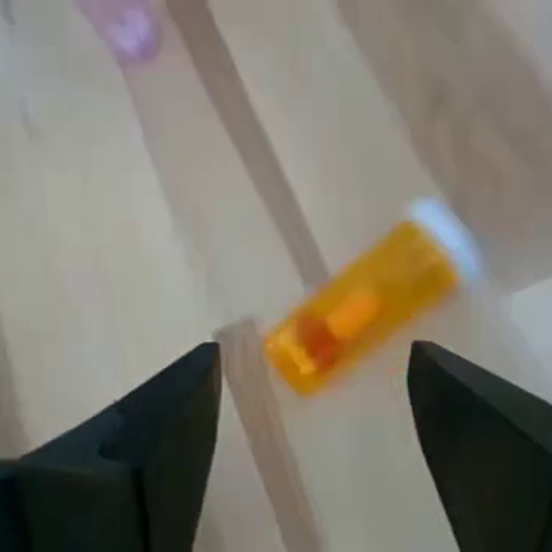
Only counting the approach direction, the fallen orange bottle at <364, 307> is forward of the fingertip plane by 38 millimeters.
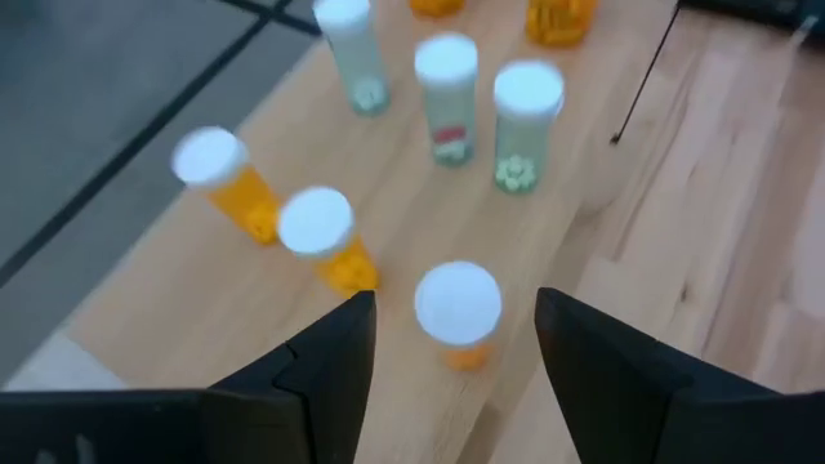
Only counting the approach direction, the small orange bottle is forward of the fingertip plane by 15 millimeters.
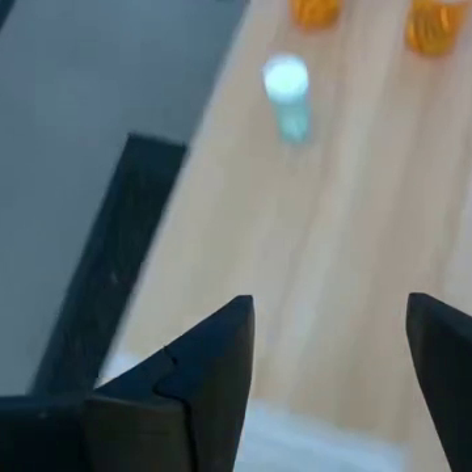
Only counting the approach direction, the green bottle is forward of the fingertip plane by 182 millimeters.
